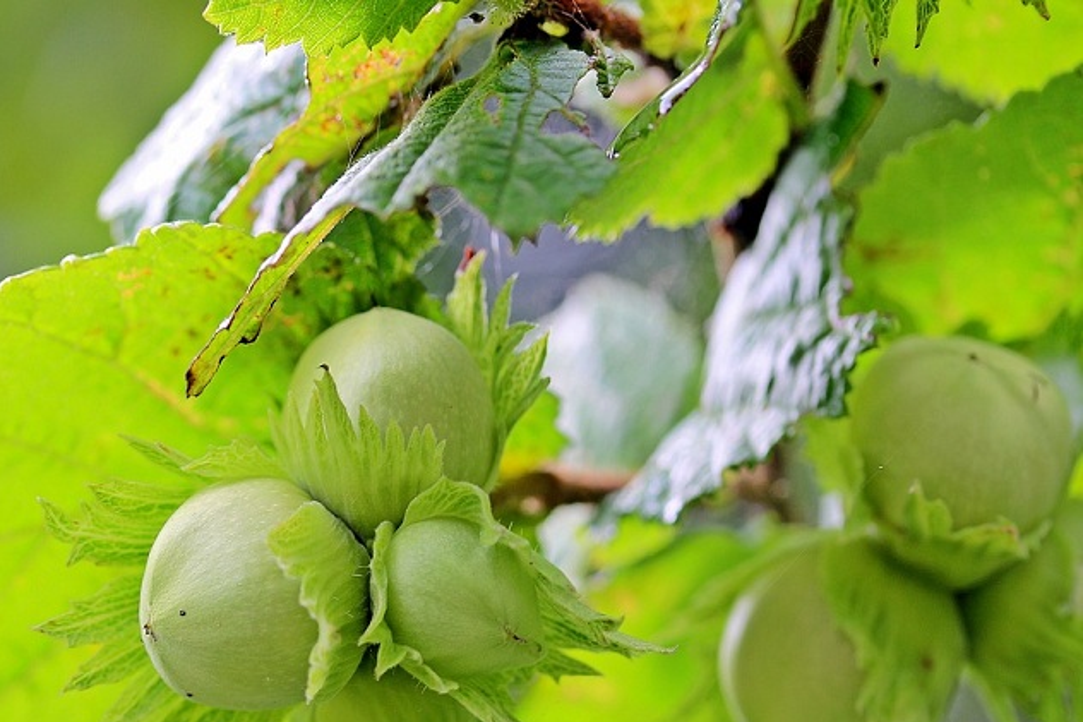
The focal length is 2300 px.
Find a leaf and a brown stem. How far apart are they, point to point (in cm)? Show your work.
Leaf: at (2, 575), depth ≈ 21.0 cm
Brown stem: at (556, 489), depth ≈ 22.9 cm
Gap across the image ≈ 5.3 cm
Depth gap = 22.9 - 21.0 = 1.9 cm
Total distance = sqrt(gap across the image^2 + depth gap^2) = sqrt(5.3^2 + 1.9^2) = 5.6 cm
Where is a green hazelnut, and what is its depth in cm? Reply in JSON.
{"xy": [816, 666], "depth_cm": 20.1}
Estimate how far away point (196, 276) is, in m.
0.19
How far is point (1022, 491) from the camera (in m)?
0.19
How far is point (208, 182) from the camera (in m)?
0.20
